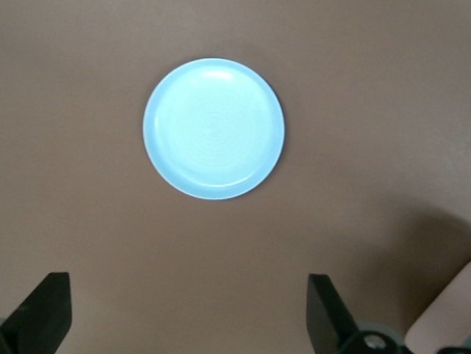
1. How far to the side of the end effector does the pale blue plate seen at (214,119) lie?
0.4 inches right
2. How much further along its pointing direction must the tool tip go to reach the level of the pale blue plate?
14.9 inches
